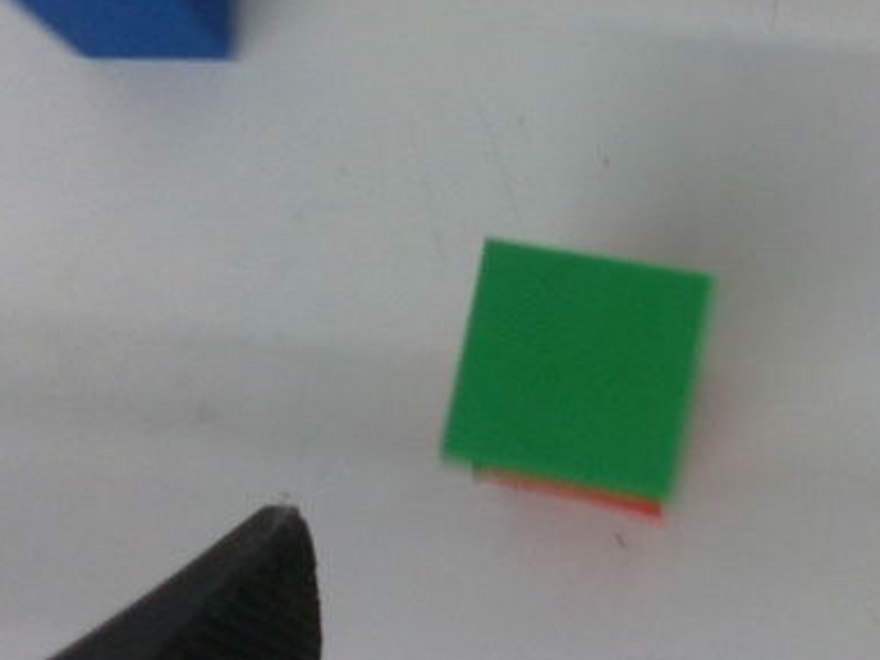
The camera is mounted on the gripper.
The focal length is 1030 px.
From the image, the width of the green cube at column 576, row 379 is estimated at 4.8 cm.
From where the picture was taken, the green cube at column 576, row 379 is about 21.7 cm away.
